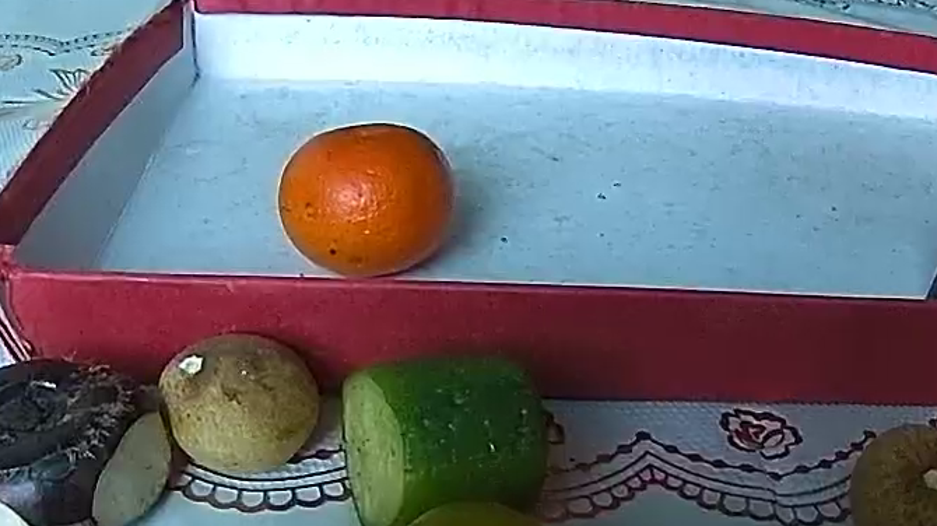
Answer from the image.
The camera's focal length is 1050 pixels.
Compared to the red tray at [603, 342], is the longan more to the left or to the right in this photo?
Left.
Is the longan narrow enough to fit between gripper fingers that open to 0.013 m? (yes/no)
No.
